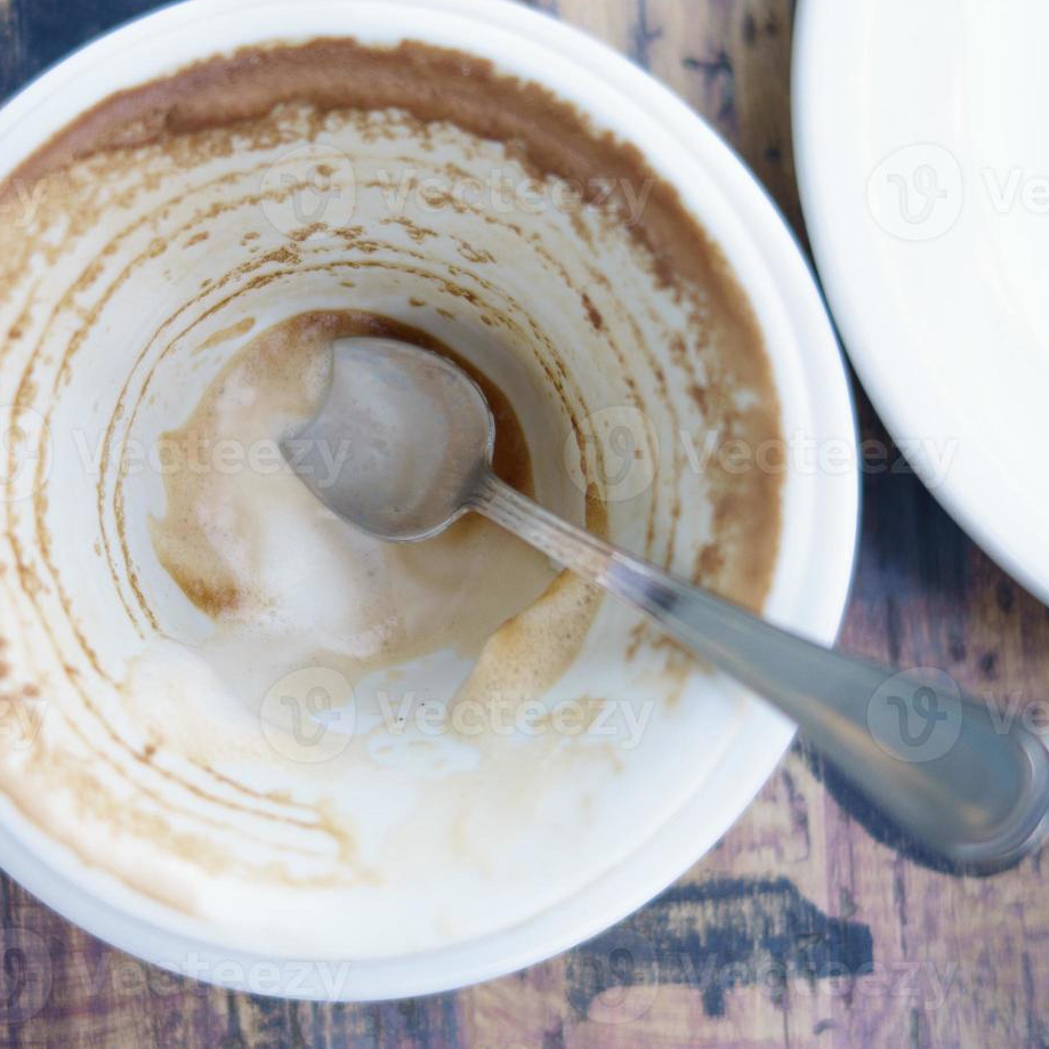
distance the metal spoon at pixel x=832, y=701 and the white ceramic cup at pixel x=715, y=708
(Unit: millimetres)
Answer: 16 millimetres
